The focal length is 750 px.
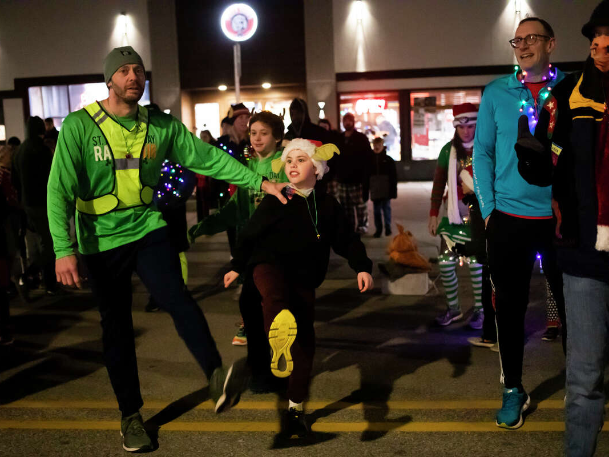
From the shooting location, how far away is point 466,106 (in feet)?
20.7

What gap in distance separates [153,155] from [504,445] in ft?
8.37

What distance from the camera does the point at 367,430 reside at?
4.44 metres

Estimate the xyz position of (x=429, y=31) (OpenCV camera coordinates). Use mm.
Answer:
(4582, -7207, 27391)

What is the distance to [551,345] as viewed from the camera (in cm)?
615

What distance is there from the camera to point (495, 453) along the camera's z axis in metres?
4.00

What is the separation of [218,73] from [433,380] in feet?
79.6

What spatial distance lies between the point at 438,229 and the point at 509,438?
2923 mm

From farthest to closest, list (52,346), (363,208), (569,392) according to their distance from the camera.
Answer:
(363,208) > (52,346) > (569,392)

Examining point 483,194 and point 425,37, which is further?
point 425,37

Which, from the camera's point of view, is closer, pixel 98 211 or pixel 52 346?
pixel 98 211

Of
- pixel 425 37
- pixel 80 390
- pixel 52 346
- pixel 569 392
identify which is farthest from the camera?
pixel 425 37

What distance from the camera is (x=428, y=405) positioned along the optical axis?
484cm

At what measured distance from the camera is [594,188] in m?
3.25

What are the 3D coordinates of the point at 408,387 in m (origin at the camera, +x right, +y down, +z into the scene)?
(0.73, 1.11, 5.24)

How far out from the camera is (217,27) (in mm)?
28136

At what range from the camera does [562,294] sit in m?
4.61

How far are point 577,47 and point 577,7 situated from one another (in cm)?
141

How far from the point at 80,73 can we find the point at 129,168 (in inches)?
1052

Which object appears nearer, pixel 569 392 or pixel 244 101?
pixel 569 392

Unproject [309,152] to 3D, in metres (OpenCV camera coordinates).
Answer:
(0.03, -0.47, 4.64)

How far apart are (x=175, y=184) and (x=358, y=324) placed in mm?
2178

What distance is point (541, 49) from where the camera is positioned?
14.2ft
